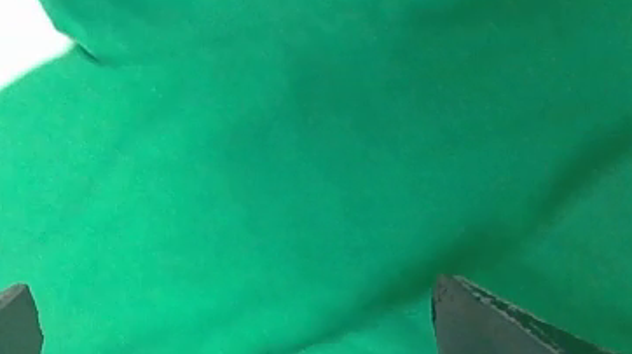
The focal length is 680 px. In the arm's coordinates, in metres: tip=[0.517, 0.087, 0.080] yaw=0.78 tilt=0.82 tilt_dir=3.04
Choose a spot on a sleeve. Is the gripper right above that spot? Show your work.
Sleeve: at (259, 222)
Where the gripper would land: (395, 195)
Error right in the picture: about -0.052 m
Error up in the picture: about -0.018 m
Picture right, in the arm's axes = (cos(yaw), sin(yaw)) = (cos(0.78), sin(0.78)) = (0.711, 0.703)
Picture up, in the arm's axes = (-sin(yaw), cos(yaw)) = (-0.703, 0.711)
Move = error right * picture right + error up * picture up = -0.052 * (0.711, 0.703) + (-0.018) * (-0.703, 0.711) = (-0.024, -0.049) m
New position = tip + move = (0.517, 0.087) + (-0.024, -0.049) = (0.493, 0.038) m
Length of the move = sqrt((-0.024)^2 + (-0.049)^2) = 0.055 m
Lined up (within 0.02 m)? 0.055 >= 0.02, so no
